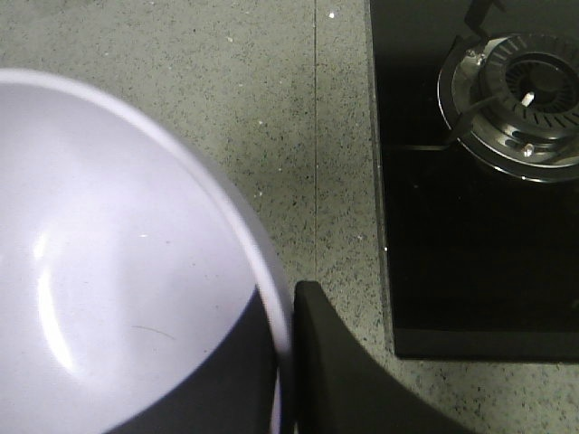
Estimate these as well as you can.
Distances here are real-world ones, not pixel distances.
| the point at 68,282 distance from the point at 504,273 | 0.32 meters |
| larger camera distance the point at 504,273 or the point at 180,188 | the point at 504,273 |
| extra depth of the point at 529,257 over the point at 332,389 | 0.30 meters |
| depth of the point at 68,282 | 0.16 meters |
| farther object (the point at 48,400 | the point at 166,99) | the point at 166,99 |
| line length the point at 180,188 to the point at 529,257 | 0.33 meters |
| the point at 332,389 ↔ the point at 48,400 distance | 0.13 meters |
